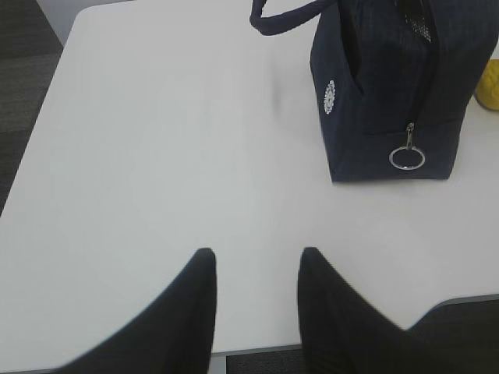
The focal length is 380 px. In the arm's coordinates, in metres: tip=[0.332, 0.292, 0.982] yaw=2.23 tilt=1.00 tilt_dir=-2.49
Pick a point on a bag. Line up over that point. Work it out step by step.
Bag: at (389, 86)
Going straight down, the gripper lands: below the image
Error right in the image ≈ 0.094 m
Error up in the image ≈ 0.169 m
Image right, in the arm's axes = (cos(yaw), sin(yaw)) = (cos(2.23), sin(2.23)) = (-0.612, 0.790)
Image up, in the arm's axes = (-sin(yaw), cos(yaw)) = (-0.790, -0.612)
Move = error right × image right + error up × image up = 0.094 × (-0.612, 0.790) + 0.169 × (-0.790, -0.612) = (-0.191, -0.029) m
Goal = tip + move = (0.332, 0.292) + (-0.191, -0.029) = (0.141, 0.263) m
Length of the move = √((-0.191)² + (-0.029)²) = 0.193 m
Already lined up (within 0.02 m)? 0.193 ≥ 0.02, so no
